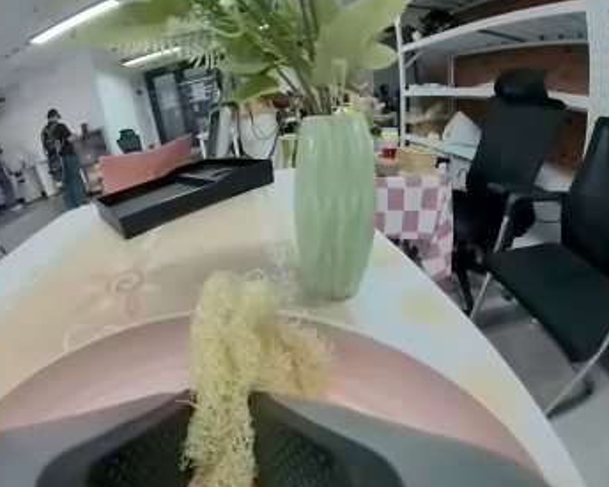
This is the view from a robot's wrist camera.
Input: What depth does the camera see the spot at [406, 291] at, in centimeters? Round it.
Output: 21 centimeters.
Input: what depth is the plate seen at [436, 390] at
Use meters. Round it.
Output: 0.10 meters.
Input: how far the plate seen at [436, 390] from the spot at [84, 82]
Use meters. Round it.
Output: 5.57 meters.
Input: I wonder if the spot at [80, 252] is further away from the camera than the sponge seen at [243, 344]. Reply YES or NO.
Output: YES.
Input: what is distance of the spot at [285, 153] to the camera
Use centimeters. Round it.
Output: 178 centimeters.
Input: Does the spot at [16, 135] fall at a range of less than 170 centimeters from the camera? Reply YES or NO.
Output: NO.
